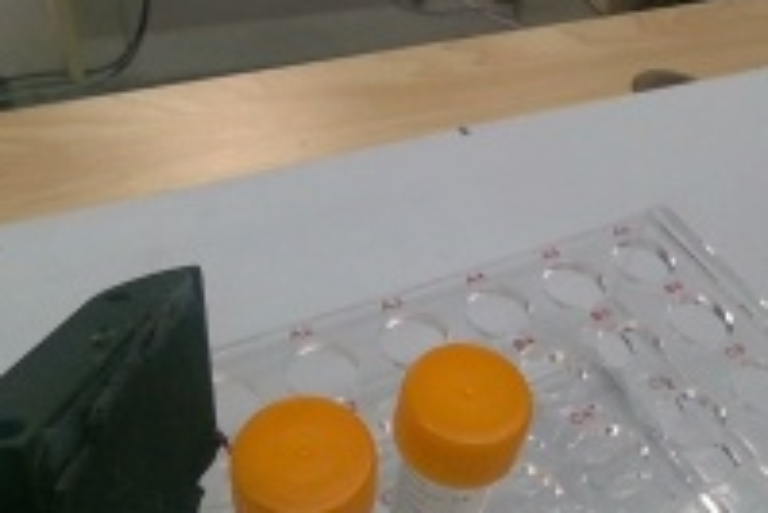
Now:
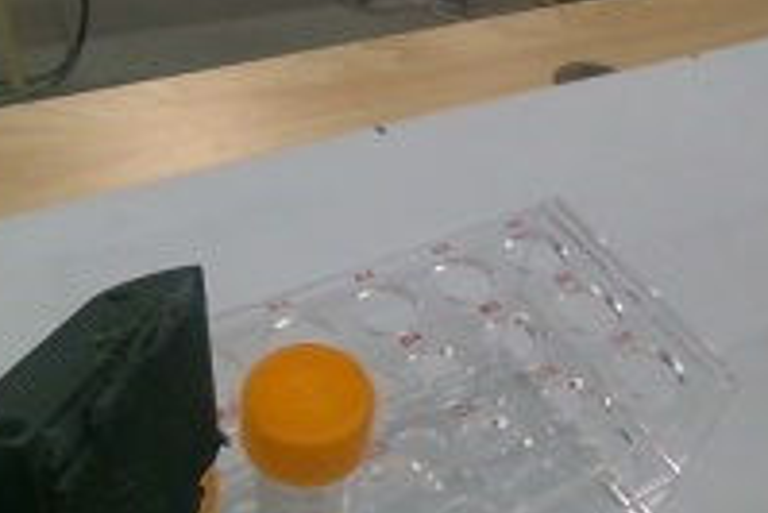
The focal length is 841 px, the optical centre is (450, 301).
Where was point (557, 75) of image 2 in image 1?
[635, 82]
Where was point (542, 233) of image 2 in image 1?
[648, 241]
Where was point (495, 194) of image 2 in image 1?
[580, 200]
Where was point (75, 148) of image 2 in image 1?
[162, 140]
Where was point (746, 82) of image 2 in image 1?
out of view
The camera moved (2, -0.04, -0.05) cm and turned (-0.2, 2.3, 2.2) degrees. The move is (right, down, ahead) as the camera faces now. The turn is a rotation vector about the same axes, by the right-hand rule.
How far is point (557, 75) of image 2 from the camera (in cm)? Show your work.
Match in image 1: (635, 82)
Lens distortion: small
Without the rotation = (635, 82) rotated by (0.2, -2.3, -2.2) degrees = (592, 74)
Disparity in x = 592 - 557 = 35 px
Pixels from centre = 592 - 450 = 142 px
Depth = (focal length * move right - pixels from centre * move ahead) / disparity = (841 * 2 - 142 * (-0.05)) / 35 = (1682 - (-7.1)) / 35 = 1689.1 / 35 = 48.3 cm
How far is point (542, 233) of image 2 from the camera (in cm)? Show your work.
Match in image 1: (648, 241)
Lens distortion: small
Without the rotation = (648, 241) rotated by (0.2, -2.3, -2.2) degrees = (610, 232)
Disparity in x = 610 - 542 = 68 px
Pixels from centre = 610 - 450 = 160 px
Depth = (focal length * move right - pixels from centre * move ahead) / disparity = (841 * 2 - 160 * (-0.05)) / 68 = (1682 - (-8)) / 68 = 1690 / 68 = 24.9 cm
